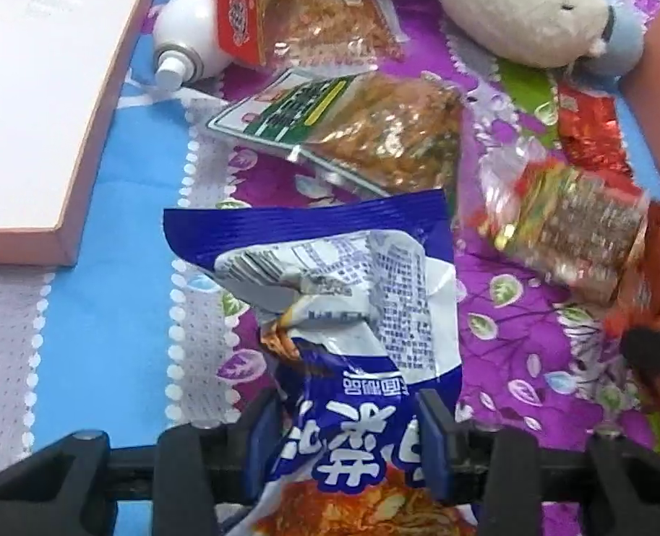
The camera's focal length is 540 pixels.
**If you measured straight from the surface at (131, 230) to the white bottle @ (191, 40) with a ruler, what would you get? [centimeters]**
12.3 cm

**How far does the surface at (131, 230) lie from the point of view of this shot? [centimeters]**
26.7 cm

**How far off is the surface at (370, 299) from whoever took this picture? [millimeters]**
156 mm

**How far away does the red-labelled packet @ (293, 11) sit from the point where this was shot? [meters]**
0.363 m

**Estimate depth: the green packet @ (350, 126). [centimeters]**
27.6 cm

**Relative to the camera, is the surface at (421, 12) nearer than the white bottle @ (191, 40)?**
no

